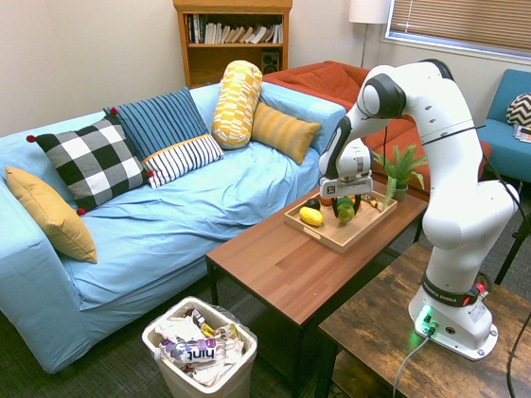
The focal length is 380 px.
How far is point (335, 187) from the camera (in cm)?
139.2
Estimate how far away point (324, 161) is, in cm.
122.4
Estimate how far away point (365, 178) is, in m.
1.376
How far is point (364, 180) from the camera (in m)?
1.389
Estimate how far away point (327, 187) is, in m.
1.384
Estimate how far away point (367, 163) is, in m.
1.227
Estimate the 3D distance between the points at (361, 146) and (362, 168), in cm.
7.7
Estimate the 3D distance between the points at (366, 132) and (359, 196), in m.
0.396
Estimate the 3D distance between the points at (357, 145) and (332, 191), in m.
0.217
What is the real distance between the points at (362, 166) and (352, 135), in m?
0.171
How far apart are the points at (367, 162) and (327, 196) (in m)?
0.232
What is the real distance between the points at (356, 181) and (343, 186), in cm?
5.2
